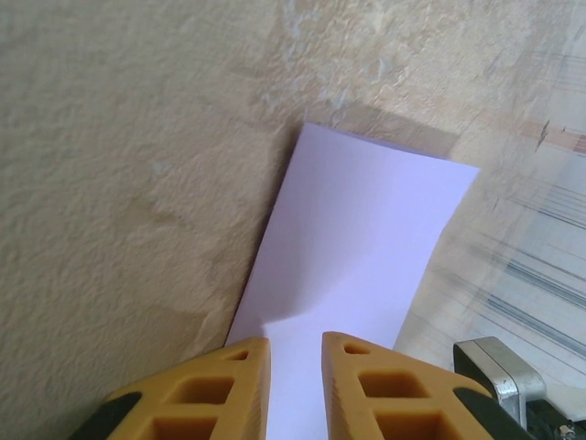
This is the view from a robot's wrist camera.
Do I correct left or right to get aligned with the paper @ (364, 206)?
Right.
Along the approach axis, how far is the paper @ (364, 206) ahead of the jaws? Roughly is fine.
Approx. 0.01 meters.
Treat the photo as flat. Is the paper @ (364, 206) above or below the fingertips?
Above.
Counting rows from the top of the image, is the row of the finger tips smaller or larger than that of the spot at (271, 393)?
Smaller.
